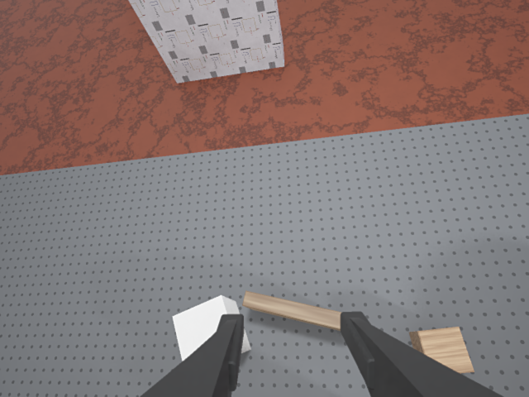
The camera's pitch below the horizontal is 63 degrees.
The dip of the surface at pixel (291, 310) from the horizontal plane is 0 degrees.
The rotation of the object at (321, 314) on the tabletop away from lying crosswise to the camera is 13 degrees.
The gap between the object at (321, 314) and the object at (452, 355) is 59 mm.
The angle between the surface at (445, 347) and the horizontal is 0 degrees.
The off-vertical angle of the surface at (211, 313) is 90 degrees.
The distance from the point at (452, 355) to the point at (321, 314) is 113 mm.
